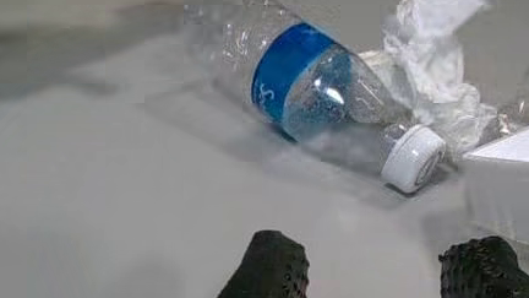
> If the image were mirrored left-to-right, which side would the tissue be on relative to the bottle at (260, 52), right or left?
left
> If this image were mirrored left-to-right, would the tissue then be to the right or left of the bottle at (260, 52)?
left
